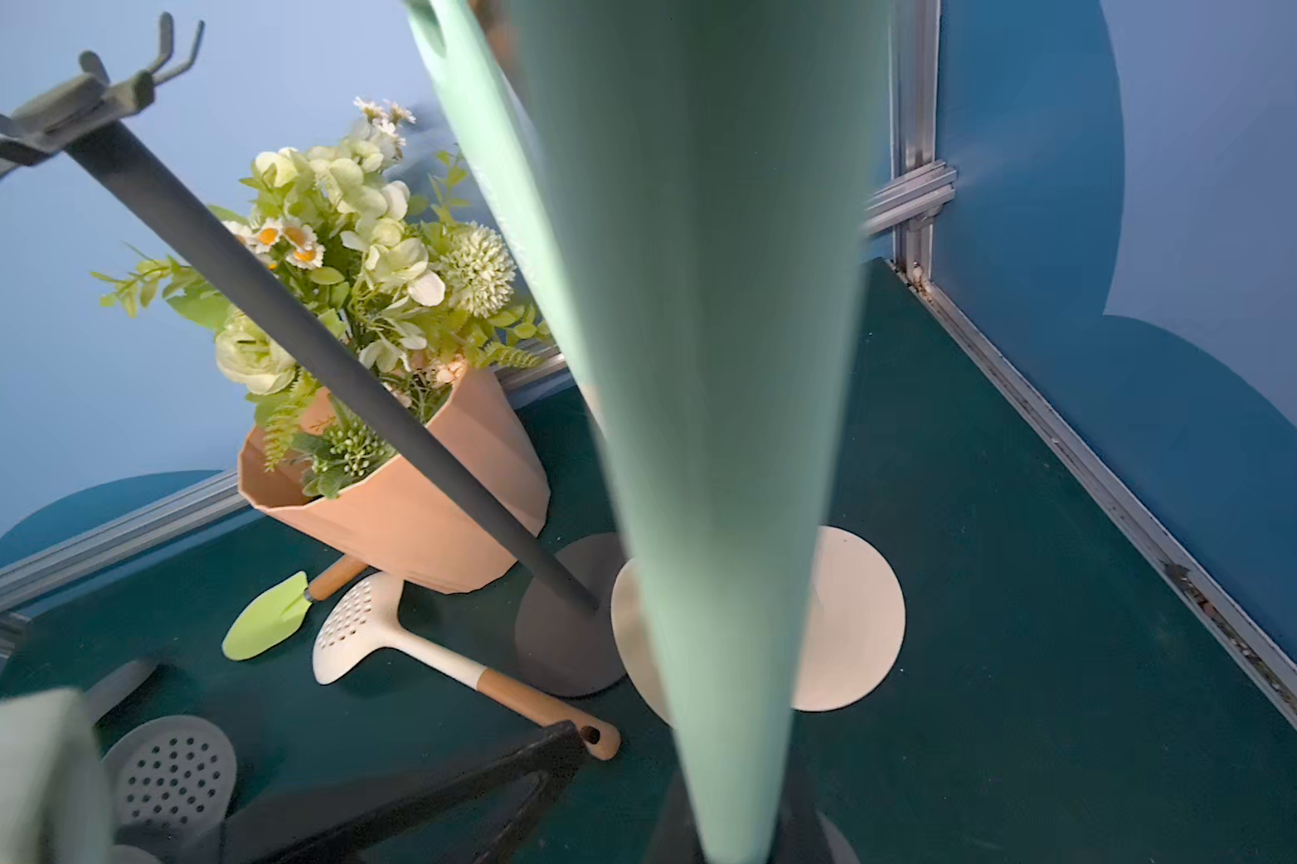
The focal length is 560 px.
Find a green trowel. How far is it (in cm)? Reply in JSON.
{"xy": [276, 613], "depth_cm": 57.9}
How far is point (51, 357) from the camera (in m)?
0.518
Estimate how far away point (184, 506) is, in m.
0.622
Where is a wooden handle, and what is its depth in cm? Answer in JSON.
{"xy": [531, 702], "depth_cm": 43.1}
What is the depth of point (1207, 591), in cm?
38.5
